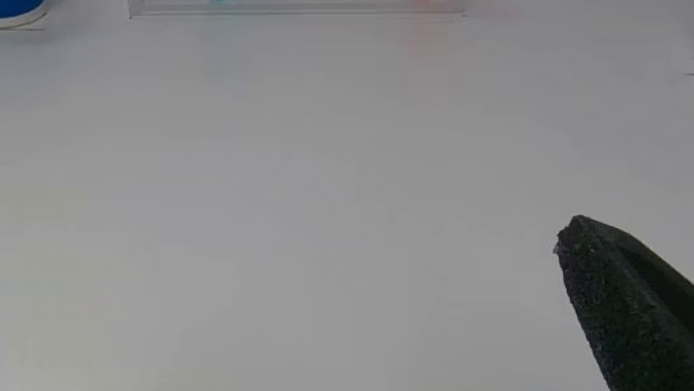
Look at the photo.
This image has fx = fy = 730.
Prompt: Distance of the surface at <624, 163> relative to the surface at <142, 35>?
Response: 12.1 inches

Prompt: How far away from the viewer does the surface at <142, 35> sit?
Response: 19.4 inches

Prompt: Let me know the depth of the surface at <403, 164>.
Response: 15.2 inches

